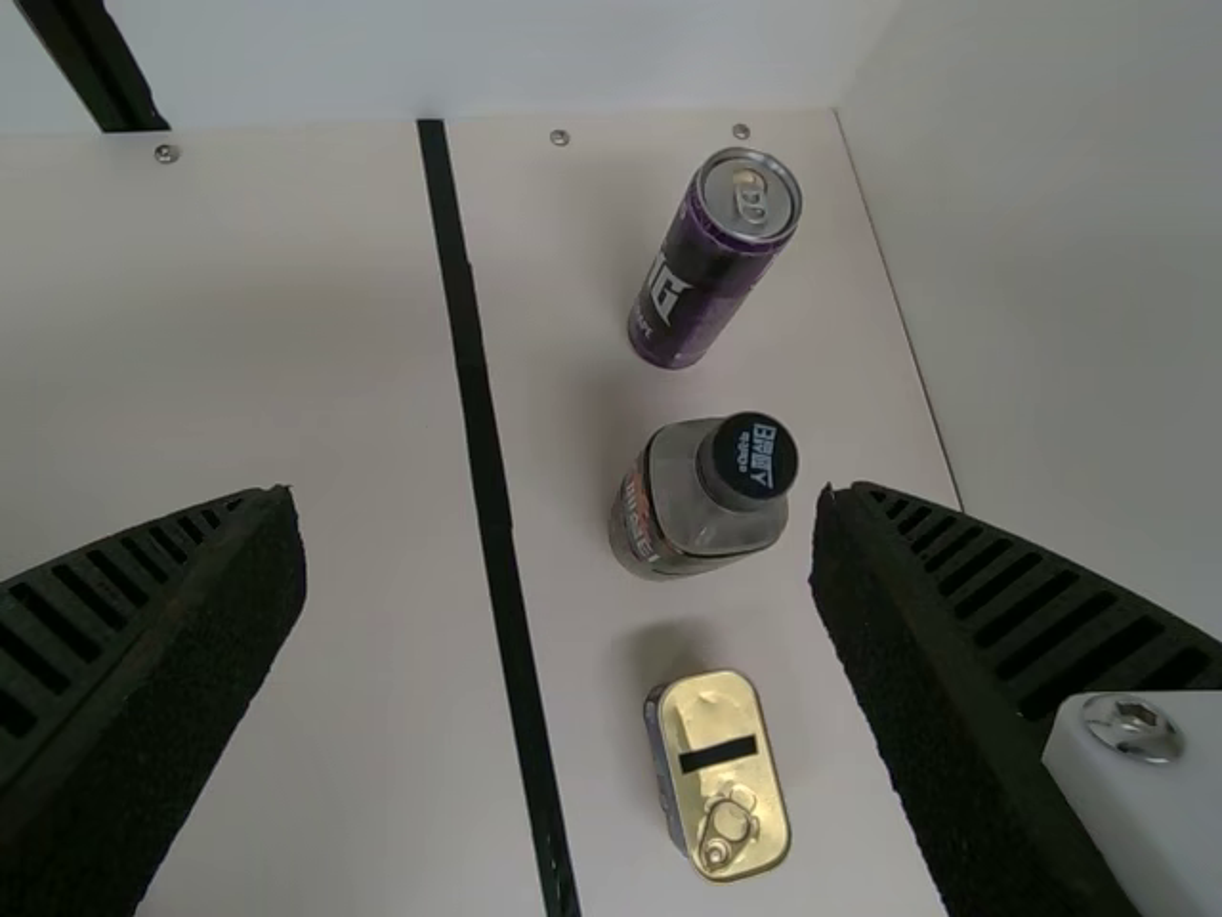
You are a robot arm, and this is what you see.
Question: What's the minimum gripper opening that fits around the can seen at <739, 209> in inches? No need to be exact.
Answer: It's about 2 inches across.

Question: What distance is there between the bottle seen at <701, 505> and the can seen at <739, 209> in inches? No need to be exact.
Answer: Close to 6 inches.

